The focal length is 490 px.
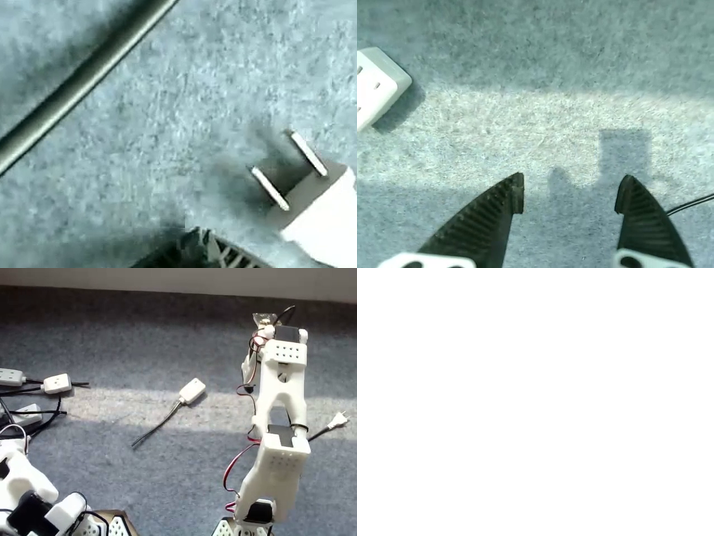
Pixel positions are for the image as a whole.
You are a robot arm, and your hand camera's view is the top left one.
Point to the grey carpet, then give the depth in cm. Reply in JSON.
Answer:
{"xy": [46, 3], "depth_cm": 11.0}

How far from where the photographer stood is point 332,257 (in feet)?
0.378

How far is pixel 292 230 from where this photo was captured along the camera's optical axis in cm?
11.0

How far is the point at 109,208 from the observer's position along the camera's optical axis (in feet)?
0.380

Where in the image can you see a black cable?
(78, 90)

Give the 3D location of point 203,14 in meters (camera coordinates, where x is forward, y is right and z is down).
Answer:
(0.115, 0.006, -0.027)

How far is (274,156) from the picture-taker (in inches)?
4.76

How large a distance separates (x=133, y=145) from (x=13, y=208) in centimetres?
3.0

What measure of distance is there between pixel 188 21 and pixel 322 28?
3.3cm

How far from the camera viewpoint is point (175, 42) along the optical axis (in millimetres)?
115

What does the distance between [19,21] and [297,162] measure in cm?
7.1

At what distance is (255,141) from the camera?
12.0cm

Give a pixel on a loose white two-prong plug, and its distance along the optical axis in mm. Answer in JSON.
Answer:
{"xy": [320, 214], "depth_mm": 110}

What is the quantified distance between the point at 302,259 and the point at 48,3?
0.086m

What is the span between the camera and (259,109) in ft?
0.391

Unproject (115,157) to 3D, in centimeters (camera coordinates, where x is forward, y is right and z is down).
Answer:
(11.5, -1.5, 0.6)

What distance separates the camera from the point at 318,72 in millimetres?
121
